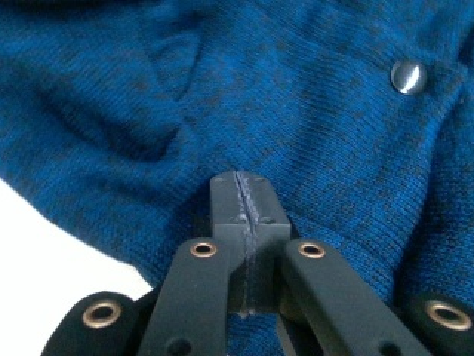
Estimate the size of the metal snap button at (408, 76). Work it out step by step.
Physical span: about 1.4 cm
Edges: (408, 60), (408, 94)
Apparent span = 94 - 60 = 34 px
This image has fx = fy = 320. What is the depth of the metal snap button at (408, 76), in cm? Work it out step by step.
Depth = focal length * physical span / apparent span = 320 * 1.4 / 34 = 13.2 cm
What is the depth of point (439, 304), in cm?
5.7
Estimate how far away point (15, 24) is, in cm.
11.0
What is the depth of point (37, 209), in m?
0.100
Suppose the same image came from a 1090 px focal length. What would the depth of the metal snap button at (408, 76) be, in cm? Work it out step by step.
Depth = focal length * physical span / apparent span = 1090 * 1.4 / 34 = 44.9 cm
